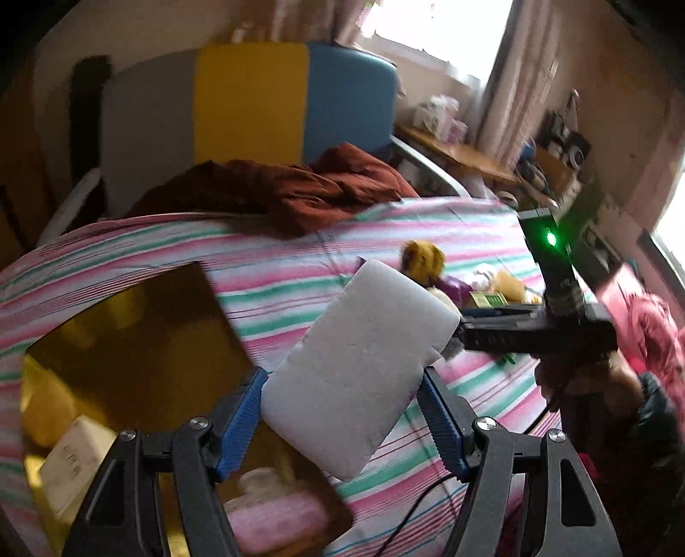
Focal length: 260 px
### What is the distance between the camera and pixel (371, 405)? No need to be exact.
approx. 110mm

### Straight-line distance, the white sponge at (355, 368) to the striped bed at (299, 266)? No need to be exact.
approx. 243mm

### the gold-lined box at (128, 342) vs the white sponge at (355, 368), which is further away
the gold-lined box

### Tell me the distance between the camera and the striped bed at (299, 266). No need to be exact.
approx. 339mm

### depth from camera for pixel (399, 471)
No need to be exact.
approx. 195mm

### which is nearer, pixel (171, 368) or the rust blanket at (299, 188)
pixel (171, 368)

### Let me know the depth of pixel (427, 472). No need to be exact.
approx. 196mm

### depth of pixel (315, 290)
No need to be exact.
approx. 318mm

